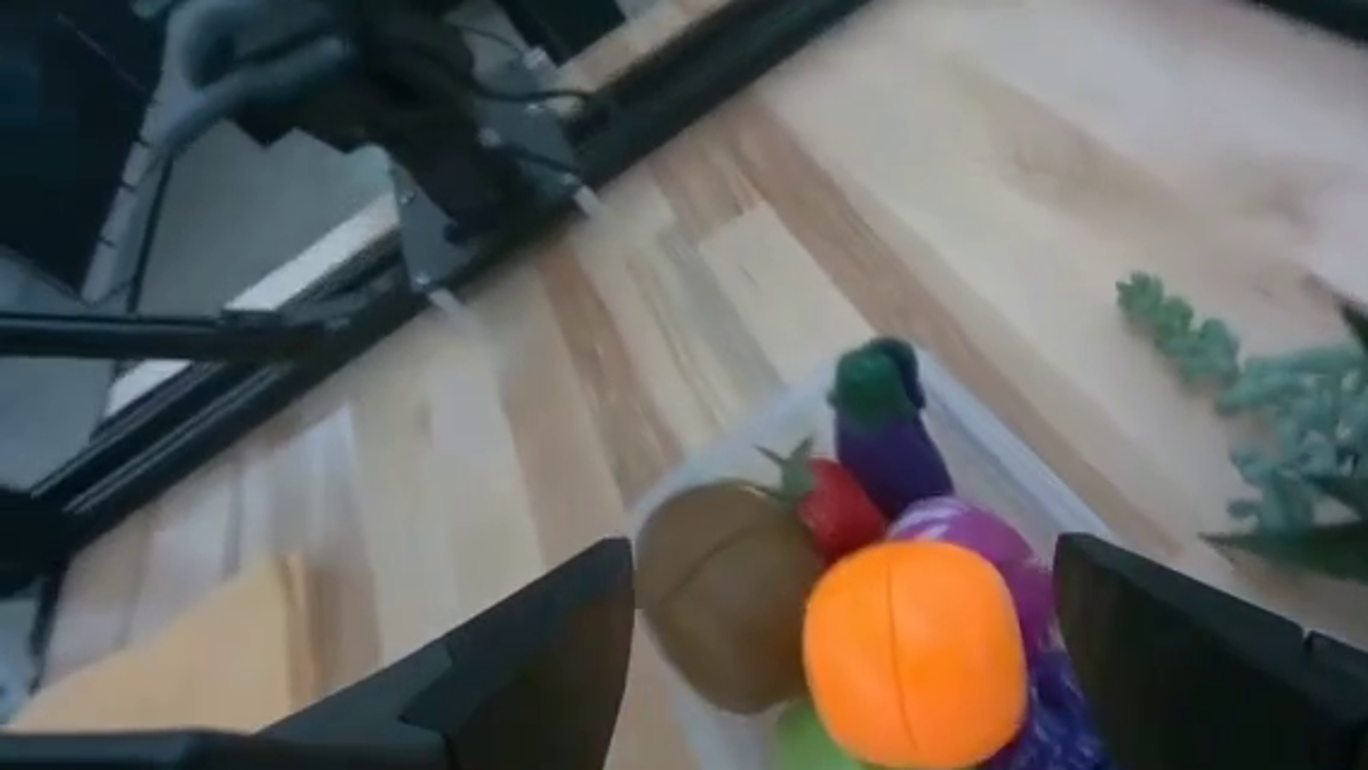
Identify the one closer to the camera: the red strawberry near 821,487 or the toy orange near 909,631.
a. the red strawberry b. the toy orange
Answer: b
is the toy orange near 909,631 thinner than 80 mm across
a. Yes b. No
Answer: a
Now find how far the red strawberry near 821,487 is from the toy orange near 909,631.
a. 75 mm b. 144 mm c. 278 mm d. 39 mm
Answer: a
